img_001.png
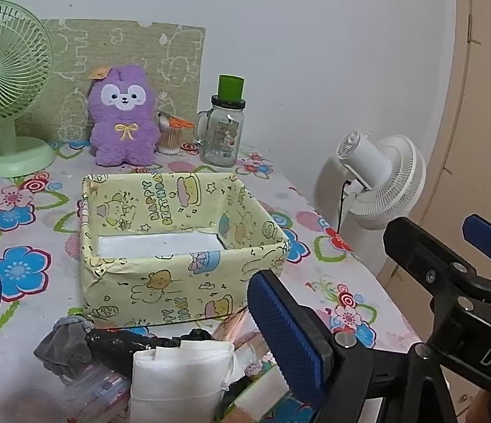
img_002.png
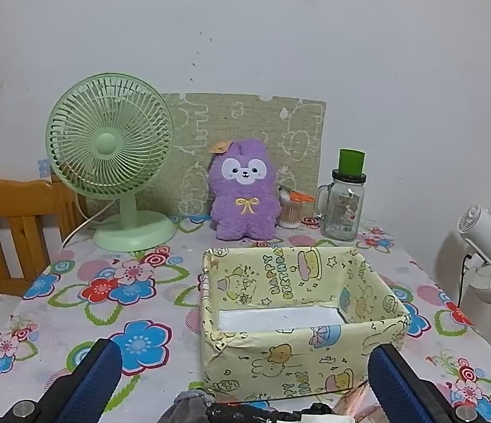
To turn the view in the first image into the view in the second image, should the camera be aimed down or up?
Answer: up
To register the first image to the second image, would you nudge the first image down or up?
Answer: down
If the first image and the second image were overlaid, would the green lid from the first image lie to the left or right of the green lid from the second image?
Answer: left
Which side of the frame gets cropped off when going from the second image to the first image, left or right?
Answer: left
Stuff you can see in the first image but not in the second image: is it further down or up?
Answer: down
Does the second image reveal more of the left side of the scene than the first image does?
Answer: yes
